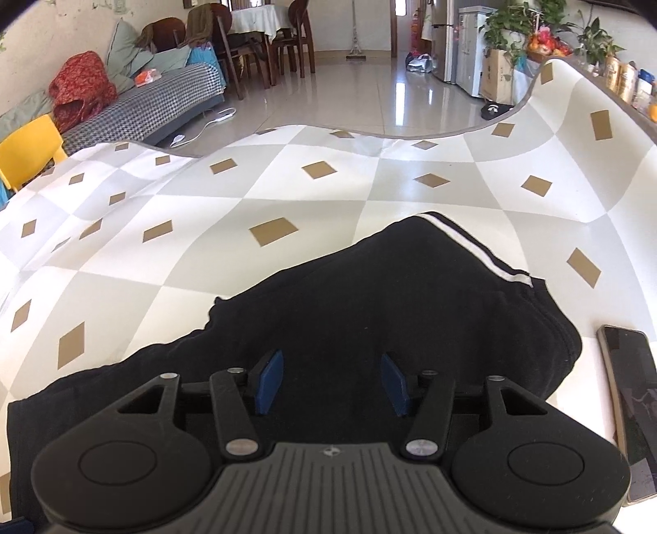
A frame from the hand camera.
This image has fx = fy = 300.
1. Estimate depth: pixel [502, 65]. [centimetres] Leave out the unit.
123.8
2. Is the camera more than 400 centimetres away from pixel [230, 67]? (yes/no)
no
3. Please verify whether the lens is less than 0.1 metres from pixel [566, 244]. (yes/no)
no
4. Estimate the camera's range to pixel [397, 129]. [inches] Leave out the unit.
55.1
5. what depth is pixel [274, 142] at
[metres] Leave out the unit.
0.538
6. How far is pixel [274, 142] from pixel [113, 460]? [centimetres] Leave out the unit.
58.8
